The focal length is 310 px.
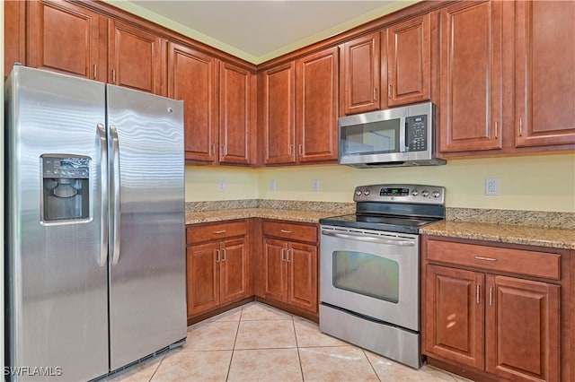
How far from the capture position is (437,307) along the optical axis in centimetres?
188

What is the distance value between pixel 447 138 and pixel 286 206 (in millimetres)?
1793

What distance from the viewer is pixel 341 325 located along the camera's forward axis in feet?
7.50

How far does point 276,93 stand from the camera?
3.06 metres

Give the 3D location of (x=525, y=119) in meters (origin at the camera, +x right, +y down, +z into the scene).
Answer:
(1.40, -0.42, 1.81)

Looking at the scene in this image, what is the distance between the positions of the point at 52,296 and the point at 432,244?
2.13 m

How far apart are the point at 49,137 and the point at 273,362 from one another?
185 centimetres

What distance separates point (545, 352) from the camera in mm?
1553

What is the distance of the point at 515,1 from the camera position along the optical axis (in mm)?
1823

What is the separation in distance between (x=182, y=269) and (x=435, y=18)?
2.47 metres

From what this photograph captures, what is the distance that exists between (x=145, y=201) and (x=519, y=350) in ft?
7.47

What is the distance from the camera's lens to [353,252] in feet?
7.30

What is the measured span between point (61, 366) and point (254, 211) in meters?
1.87

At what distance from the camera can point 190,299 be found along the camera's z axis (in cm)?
243

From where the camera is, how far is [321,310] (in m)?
2.42

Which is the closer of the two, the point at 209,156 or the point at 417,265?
the point at 417,265

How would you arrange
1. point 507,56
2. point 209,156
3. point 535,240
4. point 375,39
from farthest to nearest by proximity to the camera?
1. point 209,156
2. point 375,39
3. point 507,56
4. point 535,240

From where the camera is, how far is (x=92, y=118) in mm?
1724

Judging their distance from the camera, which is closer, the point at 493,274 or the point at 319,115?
the point at 493,274

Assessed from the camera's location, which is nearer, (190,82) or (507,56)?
(507,56)

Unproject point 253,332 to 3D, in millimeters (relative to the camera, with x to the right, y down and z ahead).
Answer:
(-266, 1118, 2430)

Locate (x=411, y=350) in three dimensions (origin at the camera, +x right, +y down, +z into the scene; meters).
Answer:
(0.78, 1.01, 1.95)

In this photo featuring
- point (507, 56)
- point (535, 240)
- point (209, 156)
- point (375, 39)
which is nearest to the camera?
point (535, 240)
